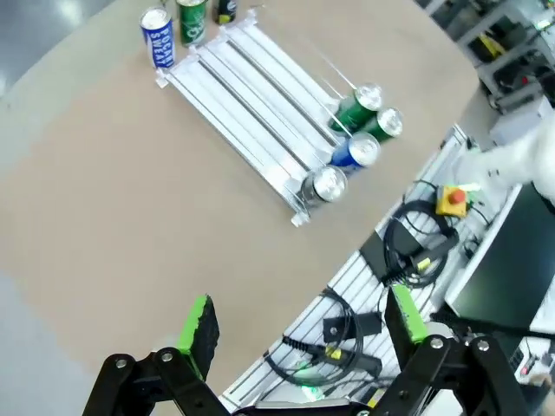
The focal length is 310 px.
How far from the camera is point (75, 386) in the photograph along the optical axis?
1.571ft

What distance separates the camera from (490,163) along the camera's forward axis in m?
0.680

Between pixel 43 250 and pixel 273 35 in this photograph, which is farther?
pixel 273 35

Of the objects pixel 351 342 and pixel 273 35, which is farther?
pixel 351 342

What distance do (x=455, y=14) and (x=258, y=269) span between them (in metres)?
2.211

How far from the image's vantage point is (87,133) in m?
0.496

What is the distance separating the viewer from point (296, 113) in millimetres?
572

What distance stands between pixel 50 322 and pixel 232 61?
24.01 inches

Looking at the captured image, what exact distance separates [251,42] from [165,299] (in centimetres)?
51.7

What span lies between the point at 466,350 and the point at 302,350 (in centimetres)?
64.3

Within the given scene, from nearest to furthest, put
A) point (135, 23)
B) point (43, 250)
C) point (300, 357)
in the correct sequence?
point (43, 250), point (135, 23), point (300, 357)

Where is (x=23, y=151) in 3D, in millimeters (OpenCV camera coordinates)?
(-496, -119, 465)

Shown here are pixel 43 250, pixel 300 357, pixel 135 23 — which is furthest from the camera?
pixel 300 357

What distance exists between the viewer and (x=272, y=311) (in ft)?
1.763

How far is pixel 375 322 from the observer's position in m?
0.713

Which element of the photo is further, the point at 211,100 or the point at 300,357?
the point at 300,357

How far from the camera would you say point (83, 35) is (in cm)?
50.7

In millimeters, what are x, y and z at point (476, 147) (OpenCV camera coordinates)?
(624, -201, 832)

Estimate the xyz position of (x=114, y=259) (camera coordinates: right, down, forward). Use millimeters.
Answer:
(-281, 82, 490)

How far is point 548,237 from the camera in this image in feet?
2.666

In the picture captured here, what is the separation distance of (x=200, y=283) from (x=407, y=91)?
0.599 m

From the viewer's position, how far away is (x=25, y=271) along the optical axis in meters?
0.448
